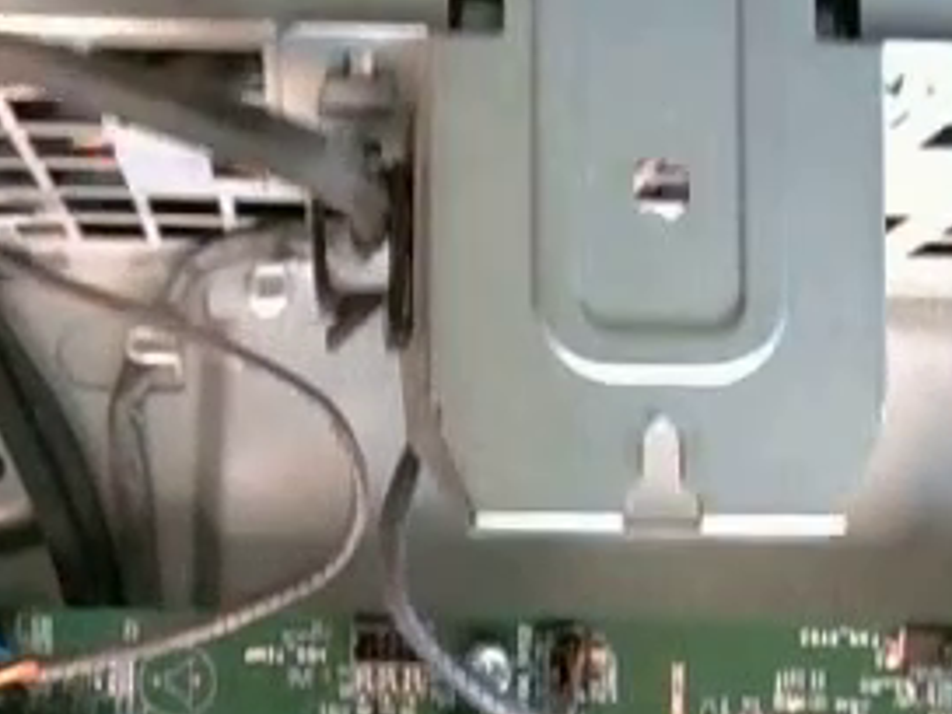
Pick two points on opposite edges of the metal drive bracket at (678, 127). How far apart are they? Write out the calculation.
Physical size ≈ 4.8 cm
Opposite edges: (432, 127), (880, 127)
Size in pixels = 880 - 432 = 448 px
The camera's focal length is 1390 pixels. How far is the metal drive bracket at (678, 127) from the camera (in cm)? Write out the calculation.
Depth = focal length · physical size / size in pixels = 1390 · 4.8 / 448 = 14.9 cm
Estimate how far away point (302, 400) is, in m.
0.24
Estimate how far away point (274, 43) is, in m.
0.15
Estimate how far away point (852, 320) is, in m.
0.14
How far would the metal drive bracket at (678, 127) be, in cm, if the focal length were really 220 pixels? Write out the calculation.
Depth = focal length · physical size / size in pixels = 220 · 4.8 / 448 = 2.4 cm
